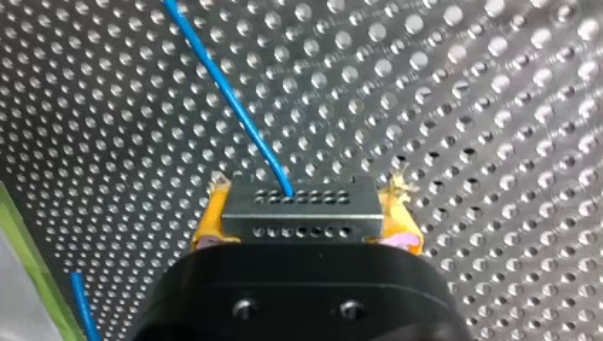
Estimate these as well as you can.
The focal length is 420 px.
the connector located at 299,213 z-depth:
11.1 cm
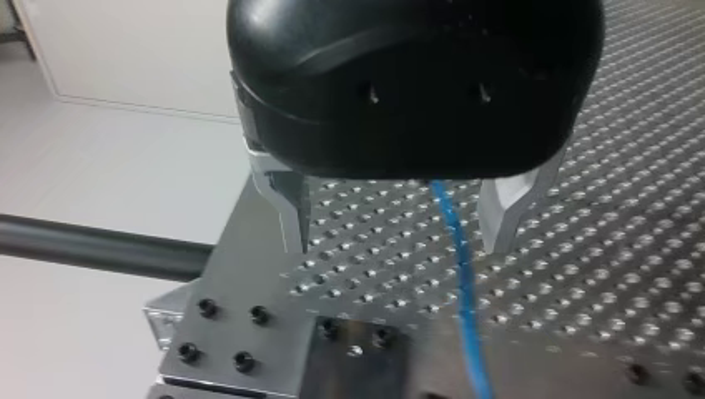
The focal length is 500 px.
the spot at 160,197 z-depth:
134.5 cm
